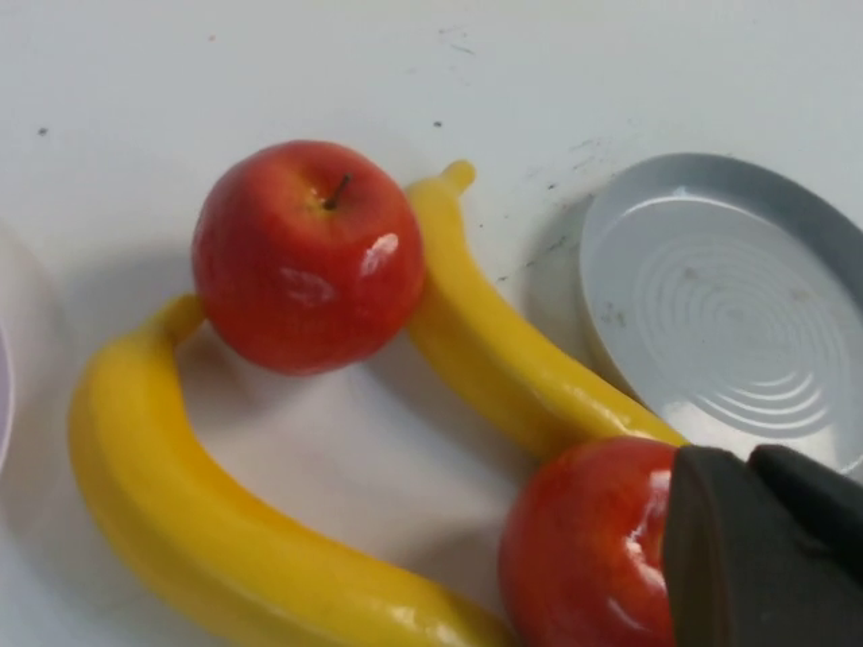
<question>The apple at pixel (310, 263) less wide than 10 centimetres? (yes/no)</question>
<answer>yes</answer>
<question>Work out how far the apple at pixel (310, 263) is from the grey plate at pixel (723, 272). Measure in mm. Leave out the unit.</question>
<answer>225</answer>
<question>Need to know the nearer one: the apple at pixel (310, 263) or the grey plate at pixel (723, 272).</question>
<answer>apple</answer>
